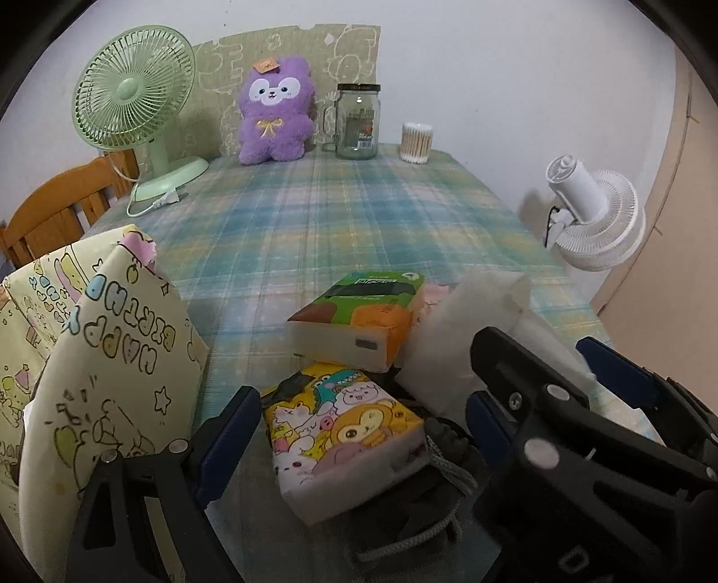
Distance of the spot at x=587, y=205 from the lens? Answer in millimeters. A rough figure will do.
419 mm
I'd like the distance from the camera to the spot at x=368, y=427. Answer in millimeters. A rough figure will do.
86 mm
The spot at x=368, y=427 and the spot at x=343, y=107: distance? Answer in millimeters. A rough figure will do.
462 mm
